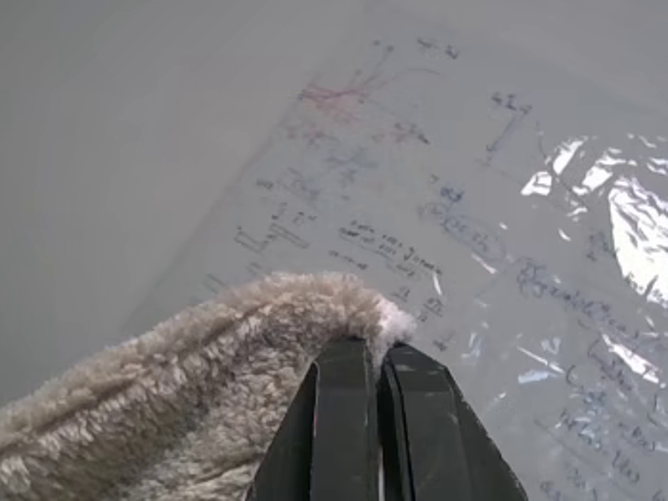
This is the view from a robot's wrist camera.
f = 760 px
the point at (393, 203) camera range (m) ... 1.25
the point at (360, 48) depth estimate (m) ... 1.36
point-to-point distance the point at (600, 498)–the point at (590, 153) (m) ... 0.52
shallower of the point at (538, 253) and the point at (339, 33) ... point at (538, 253)
further back: the point at (600, 498) or the point at (615, 92) ... point at (615, 92)
the point at (590, 153) distance from viewpoint (m) ... 1.21
